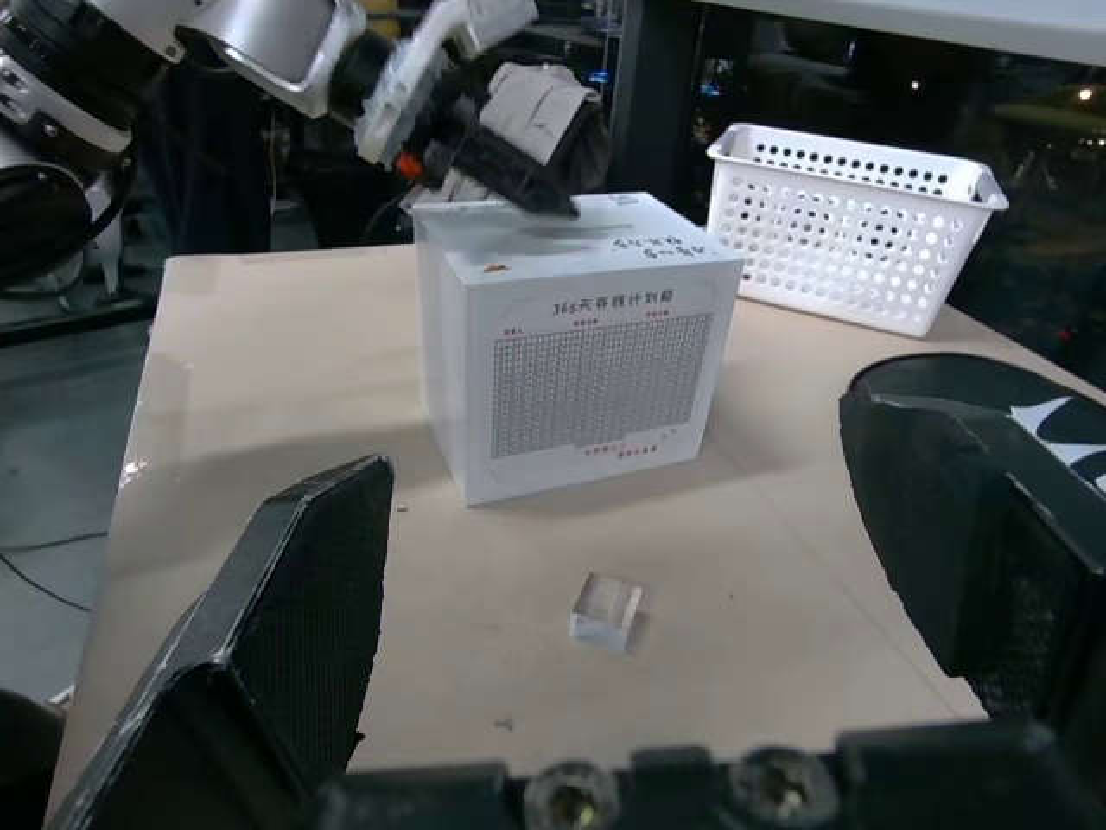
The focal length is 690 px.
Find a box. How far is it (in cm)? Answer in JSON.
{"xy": [574, 332], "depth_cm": 37.2}
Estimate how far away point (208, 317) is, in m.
0.563
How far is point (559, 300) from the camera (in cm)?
35.9
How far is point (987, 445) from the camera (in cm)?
7.3
